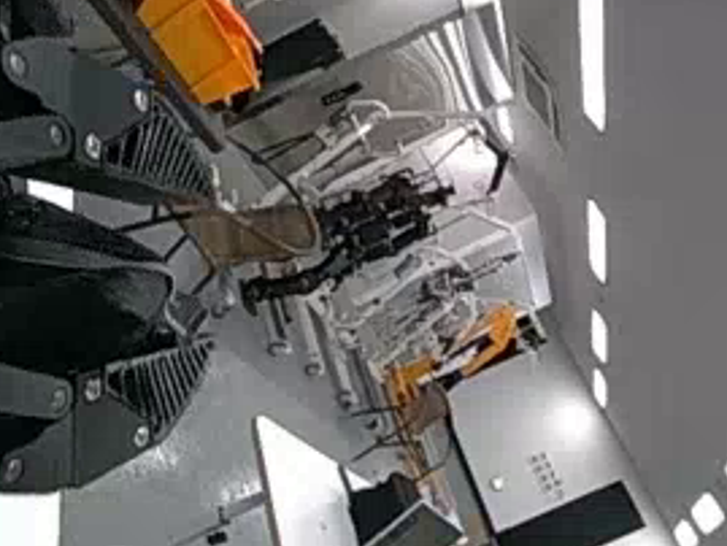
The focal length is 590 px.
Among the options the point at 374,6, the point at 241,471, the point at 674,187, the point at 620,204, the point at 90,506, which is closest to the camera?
the point at 90,506

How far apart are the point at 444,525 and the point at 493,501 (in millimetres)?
7858

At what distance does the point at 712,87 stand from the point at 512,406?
256.19 inches

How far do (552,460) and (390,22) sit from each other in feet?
20.657

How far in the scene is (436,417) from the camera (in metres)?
4.603

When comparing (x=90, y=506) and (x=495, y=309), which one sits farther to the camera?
(x=495, y=309)

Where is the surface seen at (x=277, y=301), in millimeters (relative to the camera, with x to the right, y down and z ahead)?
(-558, 183, 3883)

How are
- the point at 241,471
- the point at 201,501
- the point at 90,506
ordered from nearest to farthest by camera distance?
the point at 90,506 < the point at 201,501 < the point at 241,471

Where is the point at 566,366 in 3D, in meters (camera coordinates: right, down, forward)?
(3.041, 1.397, 8.634)

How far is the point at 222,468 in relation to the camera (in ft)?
8.204

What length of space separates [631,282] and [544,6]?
2.600 metres

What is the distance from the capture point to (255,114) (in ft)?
16.179

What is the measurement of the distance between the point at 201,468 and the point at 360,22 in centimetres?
459.5

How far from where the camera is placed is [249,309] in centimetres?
358.3

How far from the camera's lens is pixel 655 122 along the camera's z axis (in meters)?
3.565

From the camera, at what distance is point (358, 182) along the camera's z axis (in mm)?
4575

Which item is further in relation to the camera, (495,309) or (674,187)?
(495,309)

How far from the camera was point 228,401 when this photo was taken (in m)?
2.778

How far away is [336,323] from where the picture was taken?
17.054 ft

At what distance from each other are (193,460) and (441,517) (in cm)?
146.2

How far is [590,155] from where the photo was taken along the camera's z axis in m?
4.965

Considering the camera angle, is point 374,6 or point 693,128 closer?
point 693,128

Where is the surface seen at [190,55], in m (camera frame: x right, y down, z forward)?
(-0.421, -0.534, 1.452)
